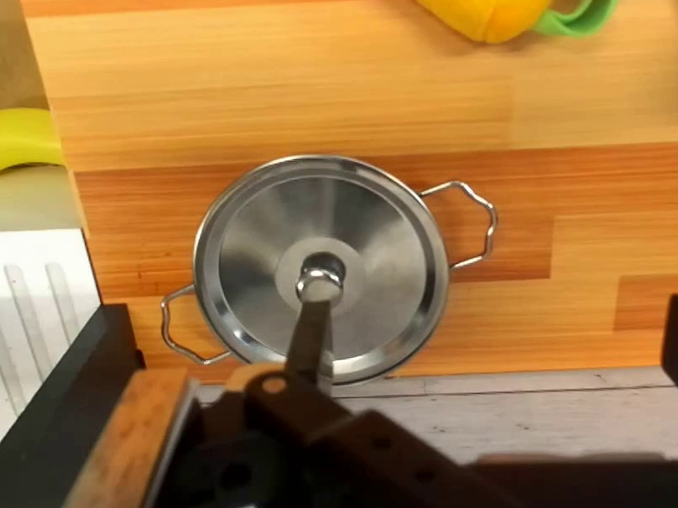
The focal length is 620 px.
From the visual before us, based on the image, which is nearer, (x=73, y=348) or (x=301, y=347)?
(x=301, y=347)

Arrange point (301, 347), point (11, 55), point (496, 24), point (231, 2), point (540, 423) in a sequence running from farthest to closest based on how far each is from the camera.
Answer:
1. point (11, 55)
2. point (540, 423)
3. point (231, 2)
4. point (496, 24)
5. point (301, 347)

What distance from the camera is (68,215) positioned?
30.2 cm

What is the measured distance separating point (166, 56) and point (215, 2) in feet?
0.093

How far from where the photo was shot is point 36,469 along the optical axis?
0.773 feet

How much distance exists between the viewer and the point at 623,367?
0.925 ft

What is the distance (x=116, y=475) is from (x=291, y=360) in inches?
1.67

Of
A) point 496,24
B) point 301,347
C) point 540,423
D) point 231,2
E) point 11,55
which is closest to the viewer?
point 301,347

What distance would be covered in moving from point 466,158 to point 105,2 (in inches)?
5.85

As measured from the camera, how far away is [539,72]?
23.1 cm

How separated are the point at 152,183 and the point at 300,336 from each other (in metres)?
0.158

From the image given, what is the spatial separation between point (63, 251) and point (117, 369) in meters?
0.059

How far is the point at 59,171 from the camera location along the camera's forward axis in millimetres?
357

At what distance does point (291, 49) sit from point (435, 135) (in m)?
0.065

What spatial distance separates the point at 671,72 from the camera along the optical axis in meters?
0.226

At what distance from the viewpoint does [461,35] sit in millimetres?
229

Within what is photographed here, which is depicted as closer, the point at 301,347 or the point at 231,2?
the point at 301,347

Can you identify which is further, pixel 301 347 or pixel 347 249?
pixel 347 249

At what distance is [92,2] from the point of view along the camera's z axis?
0.238 metres

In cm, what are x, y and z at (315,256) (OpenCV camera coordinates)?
(-1.0, 0.1, 26.0)

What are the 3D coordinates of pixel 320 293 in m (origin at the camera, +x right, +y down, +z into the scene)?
(-0.007, 0.017, 0.261)

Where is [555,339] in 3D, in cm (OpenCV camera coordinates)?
(10.1, 4.0, 27.9)

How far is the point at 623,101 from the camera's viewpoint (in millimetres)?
232
